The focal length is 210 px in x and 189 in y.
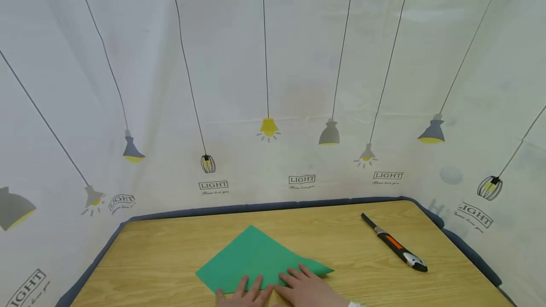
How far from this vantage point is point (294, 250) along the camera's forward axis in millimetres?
602

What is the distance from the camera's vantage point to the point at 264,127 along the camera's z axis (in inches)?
23.96

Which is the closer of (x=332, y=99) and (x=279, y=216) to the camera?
(x=332, y=99)

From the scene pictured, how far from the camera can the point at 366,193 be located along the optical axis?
76.3 cm

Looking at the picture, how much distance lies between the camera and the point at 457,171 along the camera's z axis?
603 mm

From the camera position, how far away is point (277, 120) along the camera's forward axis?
608 mm

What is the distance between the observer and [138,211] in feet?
2.257

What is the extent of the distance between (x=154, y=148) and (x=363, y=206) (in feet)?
2.334

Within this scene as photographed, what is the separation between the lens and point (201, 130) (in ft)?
1.953

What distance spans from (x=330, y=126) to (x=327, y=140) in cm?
5.0

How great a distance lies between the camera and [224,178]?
691 millimetres

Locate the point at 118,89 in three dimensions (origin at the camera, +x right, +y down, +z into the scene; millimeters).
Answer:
(-375, -174, 523)

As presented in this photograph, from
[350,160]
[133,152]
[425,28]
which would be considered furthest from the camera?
[350,160]

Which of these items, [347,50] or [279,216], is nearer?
[347,50]

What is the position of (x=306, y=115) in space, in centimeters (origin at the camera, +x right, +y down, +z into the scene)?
(9.8, -12.0, 60.8)

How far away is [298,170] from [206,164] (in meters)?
0.290

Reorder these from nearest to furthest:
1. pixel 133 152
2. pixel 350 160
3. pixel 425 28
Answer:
pixel 425 28, pixel 133 152, pixel 350 160

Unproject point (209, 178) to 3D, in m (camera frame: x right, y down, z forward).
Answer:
(-0.200, 0.089, 0.686)

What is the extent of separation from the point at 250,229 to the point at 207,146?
0.315m

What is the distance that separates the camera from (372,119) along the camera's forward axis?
621 millimetres

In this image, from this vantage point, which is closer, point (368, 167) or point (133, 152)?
point (133, 152)

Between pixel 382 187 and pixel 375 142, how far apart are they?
0.653 ft

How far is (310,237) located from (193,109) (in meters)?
0.519
